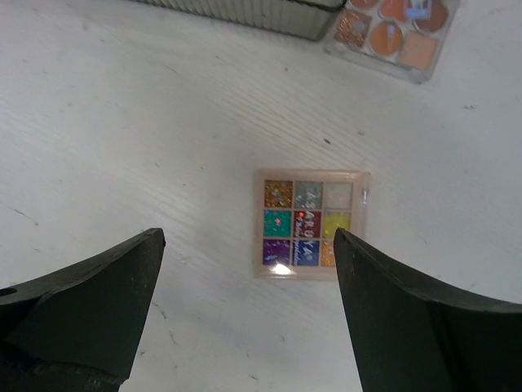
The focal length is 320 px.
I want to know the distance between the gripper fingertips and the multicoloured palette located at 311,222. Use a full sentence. The multicoloured palette located at 311,222 is located 0.07 m from the end effector's fingertips.
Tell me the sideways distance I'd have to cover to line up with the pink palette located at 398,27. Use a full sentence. The horizontal offset in the image from the tool tip to the pink palette located at 398,27 is 0.09 m right.
